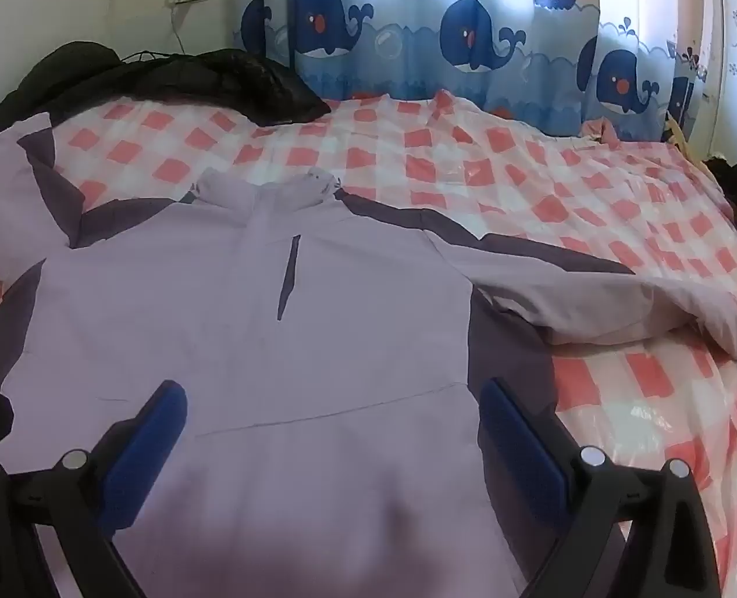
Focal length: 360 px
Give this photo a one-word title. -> Laundry
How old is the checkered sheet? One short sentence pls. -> Its age can't be told from the photo.
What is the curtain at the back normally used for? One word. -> Privacy
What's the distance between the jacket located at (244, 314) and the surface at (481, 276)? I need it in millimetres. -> About 226 mm.
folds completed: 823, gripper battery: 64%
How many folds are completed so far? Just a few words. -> 823 folds completed
